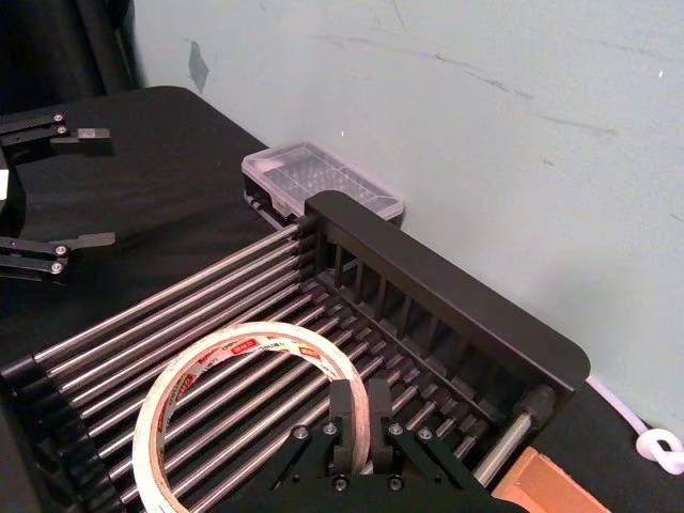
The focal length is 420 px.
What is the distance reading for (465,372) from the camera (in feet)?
0.921

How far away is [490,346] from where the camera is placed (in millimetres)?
240

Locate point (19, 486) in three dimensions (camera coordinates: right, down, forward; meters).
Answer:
(-0.129, 0.089, 0.166)

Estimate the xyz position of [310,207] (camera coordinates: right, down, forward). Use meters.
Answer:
(-0.026, -0.042, 0.319)

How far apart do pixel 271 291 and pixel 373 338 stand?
0.088 m

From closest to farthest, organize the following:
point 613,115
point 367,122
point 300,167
point 613,115 < point 367,122 < point 300,167

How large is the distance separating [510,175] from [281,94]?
0.305 m

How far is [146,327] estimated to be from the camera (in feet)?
0.856

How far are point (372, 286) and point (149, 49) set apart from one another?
0.732 meters

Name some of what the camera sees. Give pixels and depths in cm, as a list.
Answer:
- white tape (241, 390): 28.4 cm

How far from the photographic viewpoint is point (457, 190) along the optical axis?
0.346 meters

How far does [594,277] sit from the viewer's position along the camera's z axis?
0.930 feet

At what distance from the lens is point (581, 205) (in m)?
0.270

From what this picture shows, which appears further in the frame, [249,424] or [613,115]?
[249,424]

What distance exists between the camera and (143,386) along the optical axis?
283 mm

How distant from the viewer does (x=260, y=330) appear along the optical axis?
18.8 centimetres

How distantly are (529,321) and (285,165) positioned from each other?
284 mm

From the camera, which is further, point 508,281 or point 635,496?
point 508,281
